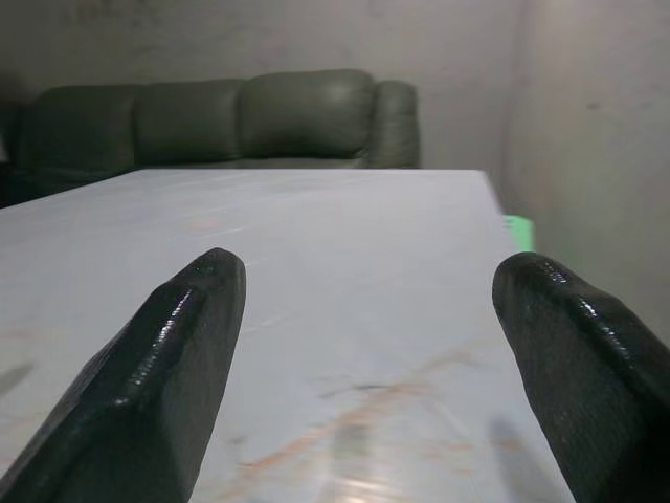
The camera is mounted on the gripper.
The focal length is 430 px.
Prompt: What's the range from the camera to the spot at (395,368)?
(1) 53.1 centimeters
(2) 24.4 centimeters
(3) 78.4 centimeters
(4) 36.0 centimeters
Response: (2)

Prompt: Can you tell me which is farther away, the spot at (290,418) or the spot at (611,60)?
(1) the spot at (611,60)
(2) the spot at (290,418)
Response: (1)

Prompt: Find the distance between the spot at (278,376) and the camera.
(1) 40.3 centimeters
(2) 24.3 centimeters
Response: (2)

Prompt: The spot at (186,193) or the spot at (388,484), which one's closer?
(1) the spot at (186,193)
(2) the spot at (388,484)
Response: (2)

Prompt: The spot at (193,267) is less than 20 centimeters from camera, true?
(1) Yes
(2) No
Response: (1)

